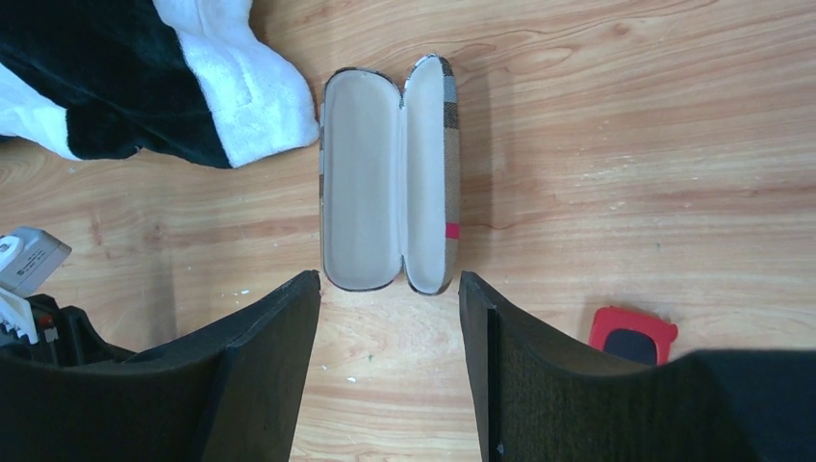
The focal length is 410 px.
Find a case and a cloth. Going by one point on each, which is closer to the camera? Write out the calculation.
Case: pixel (389, 129), depth: about 30.9 cm
Cloth: pixel (134, 74), depth: about 28.0 cm
Compare the depths: 28.0 < 30.9
Closer to the camera: cloth
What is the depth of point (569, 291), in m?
0.275
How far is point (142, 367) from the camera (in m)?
0.063
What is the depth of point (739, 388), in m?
0.031
